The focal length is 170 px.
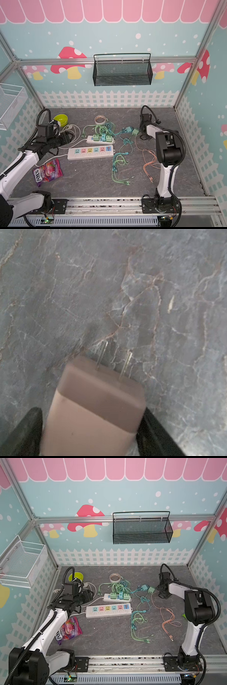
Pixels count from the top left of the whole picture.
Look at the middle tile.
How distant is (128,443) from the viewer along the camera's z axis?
0.274ft

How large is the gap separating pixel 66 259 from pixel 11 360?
75 mm

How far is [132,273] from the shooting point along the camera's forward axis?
0.103 metres

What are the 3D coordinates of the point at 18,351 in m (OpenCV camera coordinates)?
(-0.067, 0.006, 0.113)

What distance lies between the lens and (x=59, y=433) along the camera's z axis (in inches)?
3.22

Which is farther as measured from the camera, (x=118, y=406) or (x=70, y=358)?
(x=70, y=358)

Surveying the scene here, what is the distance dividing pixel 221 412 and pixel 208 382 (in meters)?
0.016

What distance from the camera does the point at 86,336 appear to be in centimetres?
10.8

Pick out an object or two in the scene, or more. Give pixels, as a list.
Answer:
- salmon pink plug [95, 402]

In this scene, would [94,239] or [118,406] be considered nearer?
[118,406]

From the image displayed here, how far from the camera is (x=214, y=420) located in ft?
0.347

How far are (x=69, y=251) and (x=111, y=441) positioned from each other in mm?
103

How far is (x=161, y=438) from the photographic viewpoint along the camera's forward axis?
0.078 m

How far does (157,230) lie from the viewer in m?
0.099

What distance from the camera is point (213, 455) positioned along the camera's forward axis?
0.352 feet

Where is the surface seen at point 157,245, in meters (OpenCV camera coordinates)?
(0.025, -0.053, 0.100)

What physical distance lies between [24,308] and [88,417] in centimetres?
7.9
